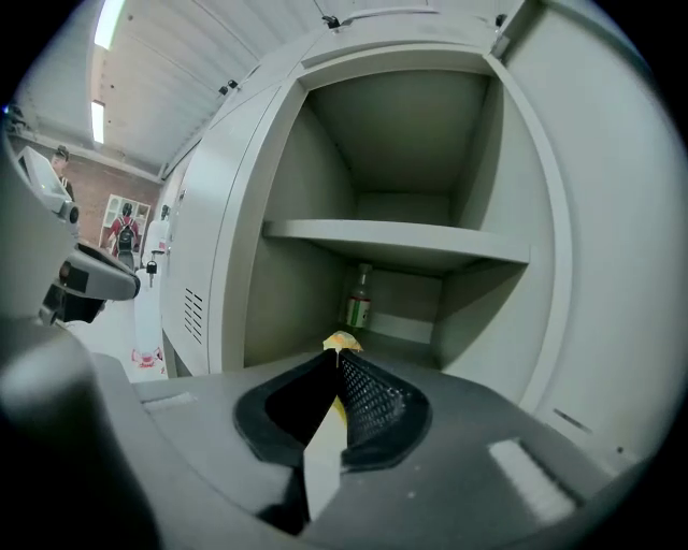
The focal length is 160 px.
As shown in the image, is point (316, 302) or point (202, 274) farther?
point (316, 302)

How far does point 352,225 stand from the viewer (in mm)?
151

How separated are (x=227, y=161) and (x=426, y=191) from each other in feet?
1.624

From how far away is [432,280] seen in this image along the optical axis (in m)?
0.425

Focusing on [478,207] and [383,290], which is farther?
[383,290]

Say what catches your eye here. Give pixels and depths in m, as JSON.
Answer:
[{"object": "bottle", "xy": [358, 299], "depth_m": 0.437}]

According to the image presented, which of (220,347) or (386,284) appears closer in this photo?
(220,347)

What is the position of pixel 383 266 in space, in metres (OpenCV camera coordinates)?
(0.119, -0.010, 0.463)

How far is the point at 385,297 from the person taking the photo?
1.547 ft

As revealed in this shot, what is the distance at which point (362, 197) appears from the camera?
0.519m

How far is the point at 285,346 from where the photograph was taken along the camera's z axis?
276 millimetres

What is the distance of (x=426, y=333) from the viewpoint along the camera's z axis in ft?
1.374

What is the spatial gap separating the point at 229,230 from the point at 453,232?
205 mm

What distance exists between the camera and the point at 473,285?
0.207 m

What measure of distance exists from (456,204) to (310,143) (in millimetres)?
359

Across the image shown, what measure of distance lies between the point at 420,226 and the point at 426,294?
0.363 metres

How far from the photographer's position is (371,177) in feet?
1.401

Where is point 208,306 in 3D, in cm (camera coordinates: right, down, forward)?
(-14.8, 4.0, 14.6)
